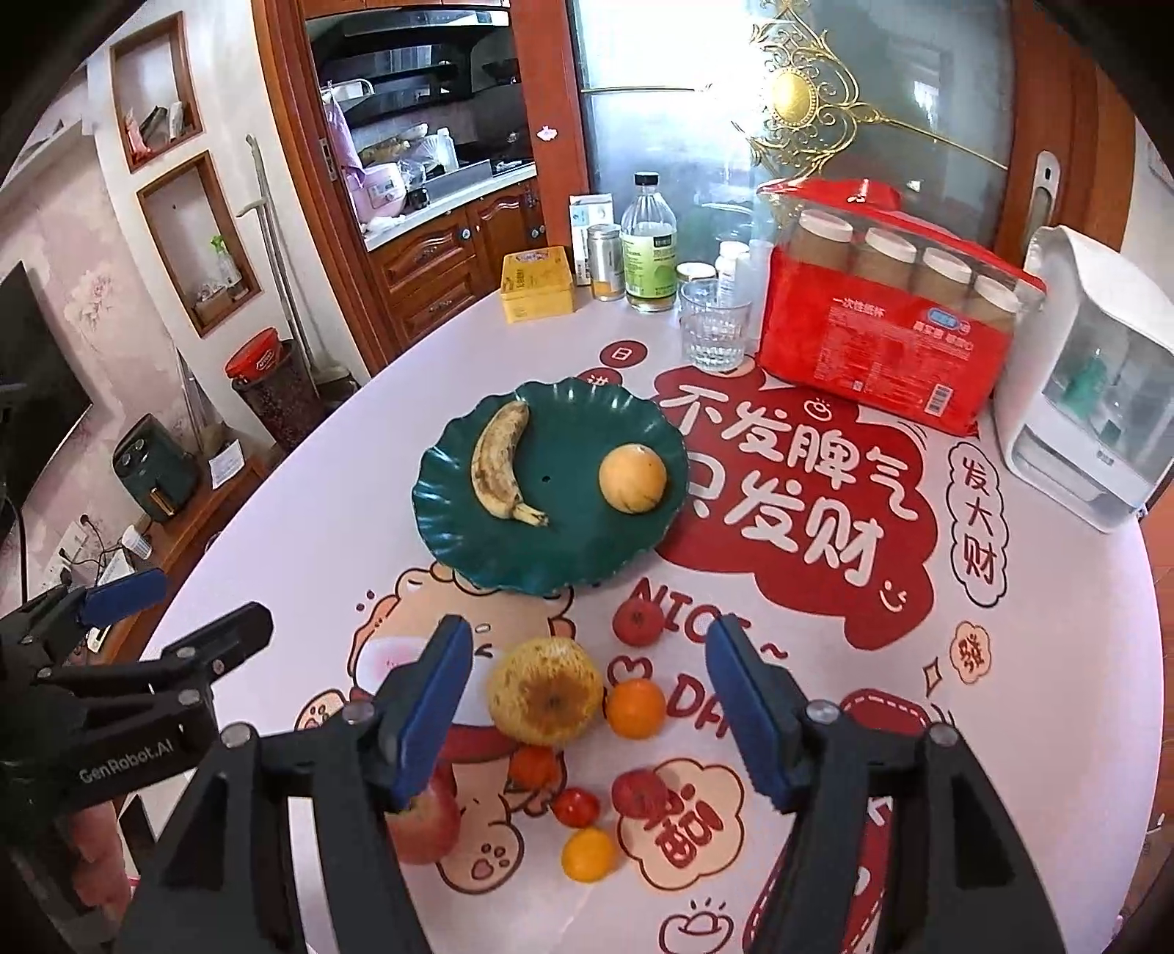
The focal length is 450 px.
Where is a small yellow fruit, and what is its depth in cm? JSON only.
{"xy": [633, 478], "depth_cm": 34.0}
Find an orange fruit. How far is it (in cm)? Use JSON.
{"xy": [637, 704], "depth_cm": 24.8}
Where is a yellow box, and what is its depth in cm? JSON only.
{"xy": [536, 279], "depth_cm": 59.0}
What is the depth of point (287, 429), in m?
1.210
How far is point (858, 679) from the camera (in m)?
0.265
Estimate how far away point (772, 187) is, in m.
0.338
